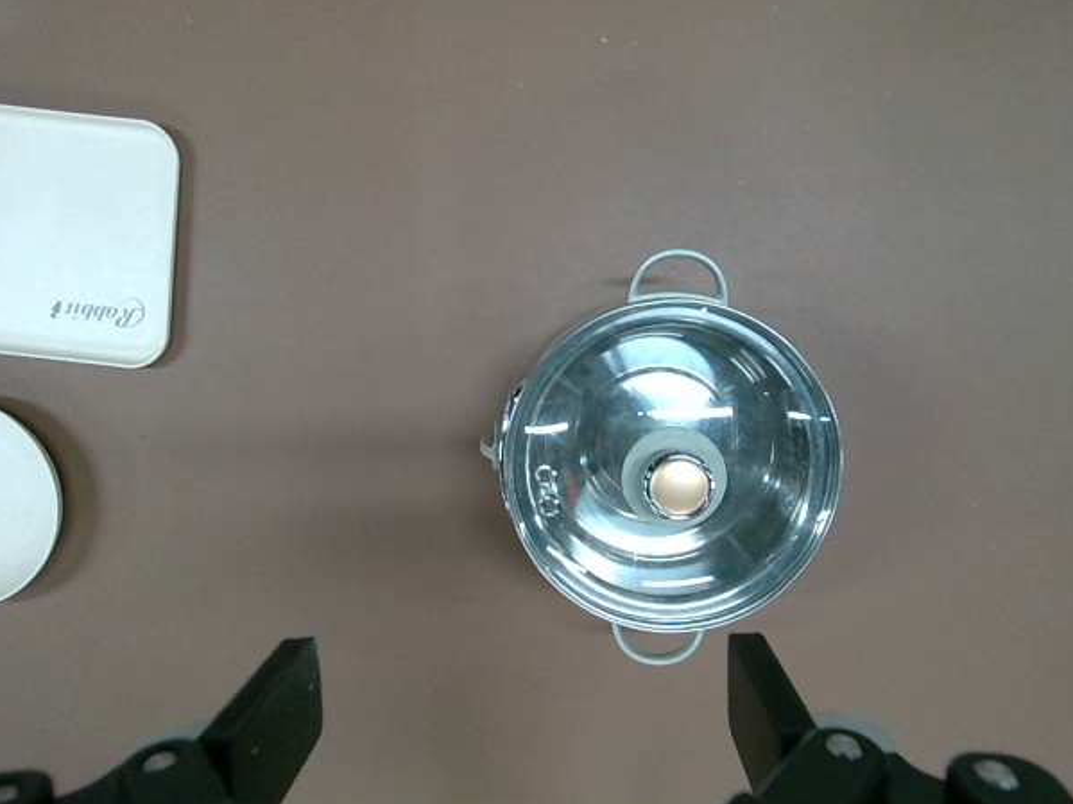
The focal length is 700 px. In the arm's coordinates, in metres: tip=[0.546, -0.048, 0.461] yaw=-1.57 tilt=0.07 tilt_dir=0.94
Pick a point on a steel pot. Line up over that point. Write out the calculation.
Steel pot: at (663, 450)
Where the gripper would land: (581, 428)
Error right in the picture ~ 0.059 m
Error up in the picture ~ -0.002 m
Picture right, in the arm's axes = (cos(yaw), sin(yaw)) = (cos(-1.57), sin(-1.57)) = (0.001, -1.000)
Picture up, in the arm's axes = (-sin(yaw), cos(yaw)) = (1.000, 0.001)
Move = error right * picture right + error up * picture up = 0.059 * (0.001, -1.000) + (-0.002) * (1.000, 0.001) = (-0.002, -0.059) m
Target = tip + move = (0.546, -0.048) + (-0.002, -0.059) = (0.544, -0.107) m
Distance to move = sqrt((-0.002)**2 + (-0.059)**2) = 0.059 m
Lined up before the move (within 0.02 m)? 0.059 >= 0.02, so no
